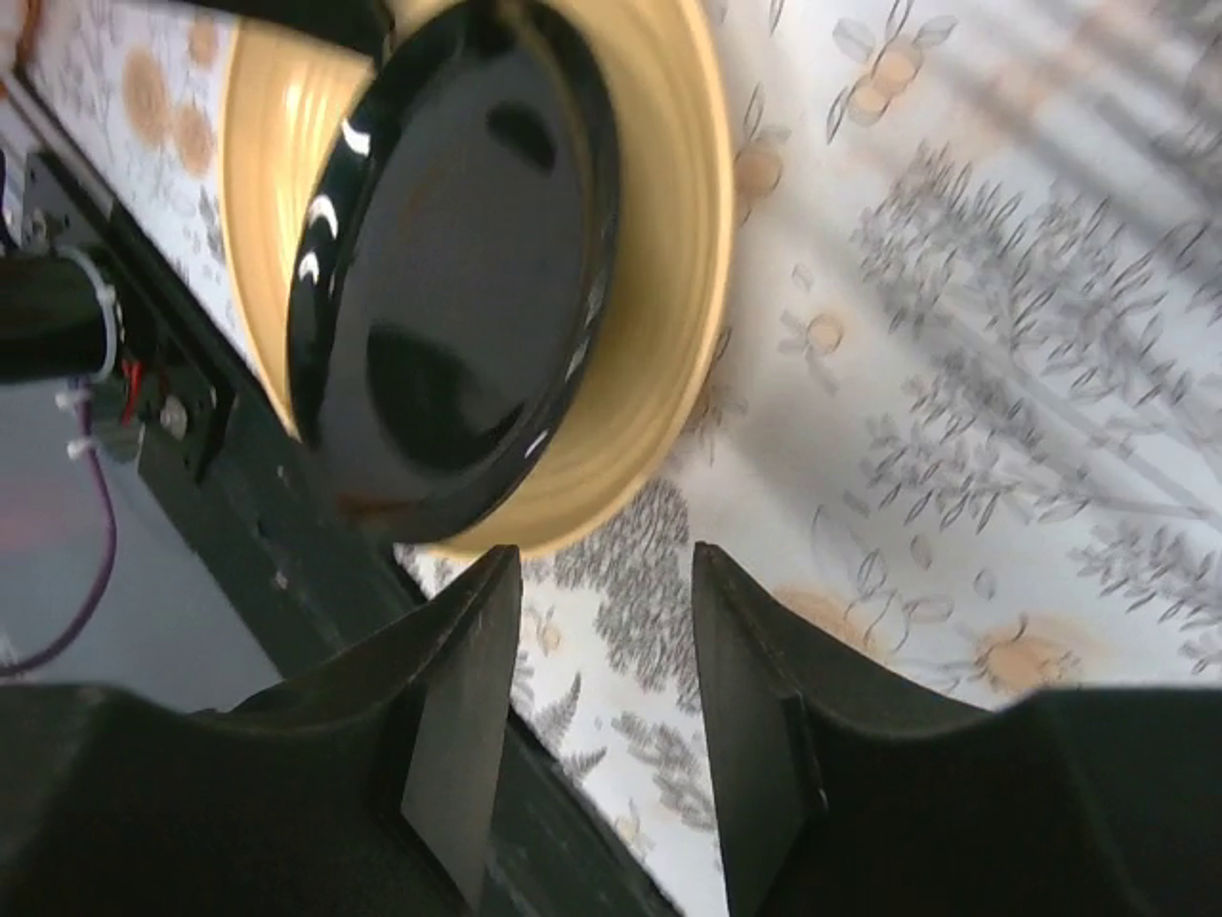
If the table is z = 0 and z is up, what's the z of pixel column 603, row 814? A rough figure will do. Approximately 0.00 m
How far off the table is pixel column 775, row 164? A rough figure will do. Approximately 0.00 m
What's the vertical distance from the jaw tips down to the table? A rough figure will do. Approximately 0.07 m
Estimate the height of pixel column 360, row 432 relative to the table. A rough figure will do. Approximately 0.04 m
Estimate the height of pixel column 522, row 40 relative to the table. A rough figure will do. Approximately 0.03 m
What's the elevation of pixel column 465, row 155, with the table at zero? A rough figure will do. Approximately 0.03 m
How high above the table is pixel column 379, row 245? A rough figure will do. Approximately 0.03 m
